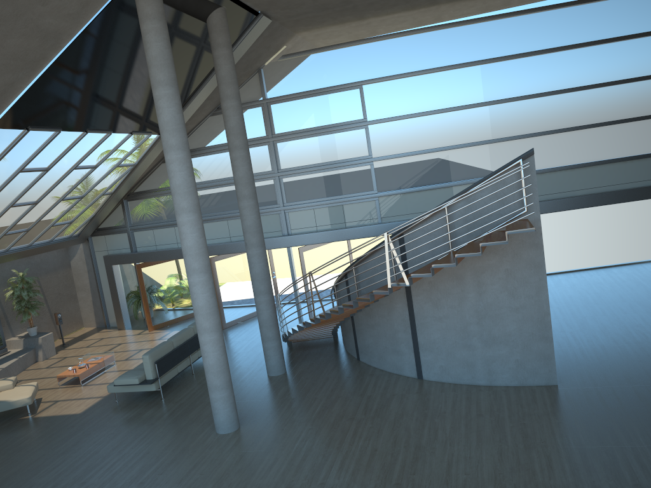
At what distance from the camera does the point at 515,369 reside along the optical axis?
347 inches

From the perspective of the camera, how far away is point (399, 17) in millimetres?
13585

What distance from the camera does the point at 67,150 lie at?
11.2m

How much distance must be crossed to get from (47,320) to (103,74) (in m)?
9.74

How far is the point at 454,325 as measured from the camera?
359 inches

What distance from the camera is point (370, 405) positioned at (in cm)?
896

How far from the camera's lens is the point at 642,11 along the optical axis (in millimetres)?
12870

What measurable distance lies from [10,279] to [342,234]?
8750 mm

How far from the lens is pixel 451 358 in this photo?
30.4 feet

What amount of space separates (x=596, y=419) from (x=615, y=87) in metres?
8.79

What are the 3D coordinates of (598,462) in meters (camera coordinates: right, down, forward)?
(3.15, 2.52, 6.49)

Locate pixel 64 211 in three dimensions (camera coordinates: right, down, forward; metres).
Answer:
(-6.53, -0.82, 14.10)

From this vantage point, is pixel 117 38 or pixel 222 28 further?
pixel 222 28

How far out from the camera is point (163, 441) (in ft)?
28.9

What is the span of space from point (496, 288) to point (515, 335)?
2.62 ft

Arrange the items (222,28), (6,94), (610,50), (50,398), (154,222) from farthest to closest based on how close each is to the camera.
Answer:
(154,222)
(610,50)
(50,398)
(222,28)
(6,94)

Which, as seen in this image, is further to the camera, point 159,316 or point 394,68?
point 159,316

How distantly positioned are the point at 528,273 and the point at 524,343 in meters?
1.10

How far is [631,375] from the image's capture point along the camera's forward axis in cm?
862

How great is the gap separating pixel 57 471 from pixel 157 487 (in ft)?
6.47

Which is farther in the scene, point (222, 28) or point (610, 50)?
point (610, 50)

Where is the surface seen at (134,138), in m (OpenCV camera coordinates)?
(-4.36, -2.40, 12.88)

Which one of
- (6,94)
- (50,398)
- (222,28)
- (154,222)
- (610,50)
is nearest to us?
(6,94)
